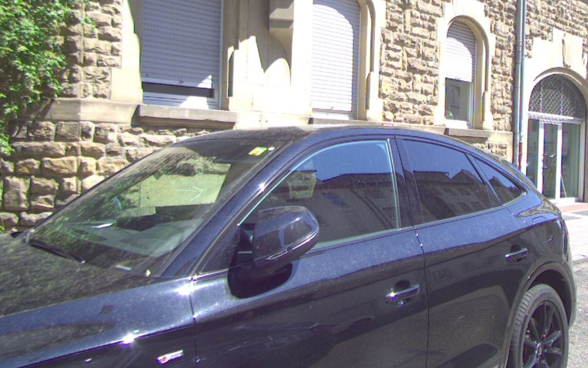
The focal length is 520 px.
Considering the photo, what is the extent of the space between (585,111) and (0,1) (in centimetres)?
1351

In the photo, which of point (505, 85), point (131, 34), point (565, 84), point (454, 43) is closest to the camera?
point (131, 34)

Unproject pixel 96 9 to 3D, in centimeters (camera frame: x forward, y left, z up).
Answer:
(550, 208, 178)

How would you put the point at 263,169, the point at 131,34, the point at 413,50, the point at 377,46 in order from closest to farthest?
the point at 263,169 → the point at 131,34 → the point at 377,46 → the point at 413,50

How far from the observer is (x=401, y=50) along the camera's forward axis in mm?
8379

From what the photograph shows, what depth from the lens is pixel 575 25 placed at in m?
11.9

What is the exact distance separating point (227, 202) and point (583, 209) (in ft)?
38.8

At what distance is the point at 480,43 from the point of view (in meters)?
9.96

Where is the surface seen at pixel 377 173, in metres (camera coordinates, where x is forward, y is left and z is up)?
(2.43, -0.40, 0.05)

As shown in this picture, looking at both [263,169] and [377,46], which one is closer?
[263,169]

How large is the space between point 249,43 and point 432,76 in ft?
12.3

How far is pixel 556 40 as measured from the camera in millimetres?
11526

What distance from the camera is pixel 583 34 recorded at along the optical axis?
12.4 m

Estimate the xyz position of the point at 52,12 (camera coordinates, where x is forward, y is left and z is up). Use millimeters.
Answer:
(4803, 2211, 1523)

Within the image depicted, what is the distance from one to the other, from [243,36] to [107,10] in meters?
1.70

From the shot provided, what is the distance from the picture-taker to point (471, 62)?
9929mm

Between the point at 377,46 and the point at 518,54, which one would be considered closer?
the point at 377,46

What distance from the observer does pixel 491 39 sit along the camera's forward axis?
9.94 meters

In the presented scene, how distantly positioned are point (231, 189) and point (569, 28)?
11.4 m

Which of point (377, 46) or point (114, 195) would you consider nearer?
point (114, 195)

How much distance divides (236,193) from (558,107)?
549 inches

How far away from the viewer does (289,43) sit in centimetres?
696

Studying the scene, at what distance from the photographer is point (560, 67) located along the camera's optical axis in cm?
1181
